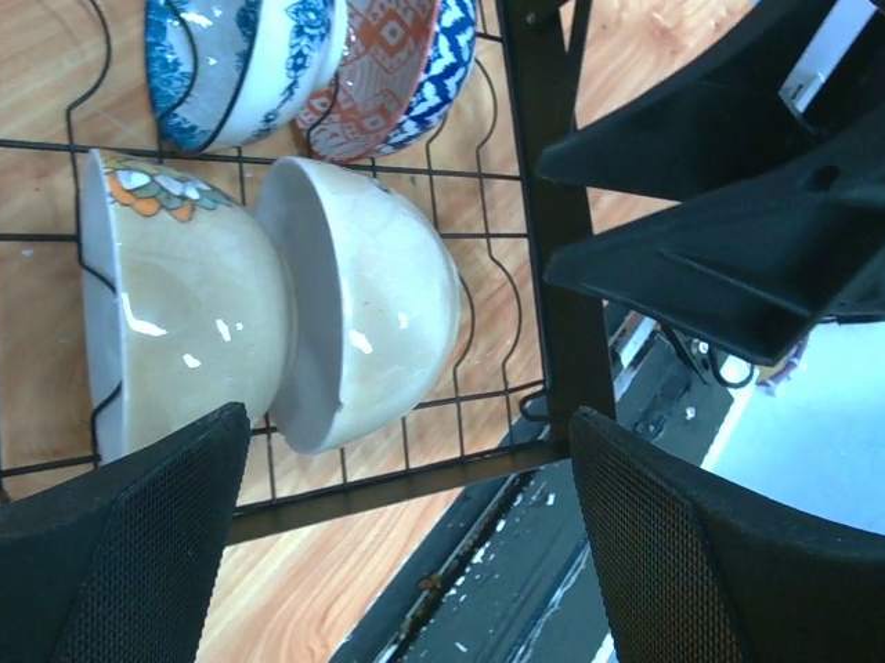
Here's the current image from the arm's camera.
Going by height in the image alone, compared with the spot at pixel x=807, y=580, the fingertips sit higher.
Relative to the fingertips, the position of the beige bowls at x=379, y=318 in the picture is higher.
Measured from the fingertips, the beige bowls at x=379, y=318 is 0.05 m away.
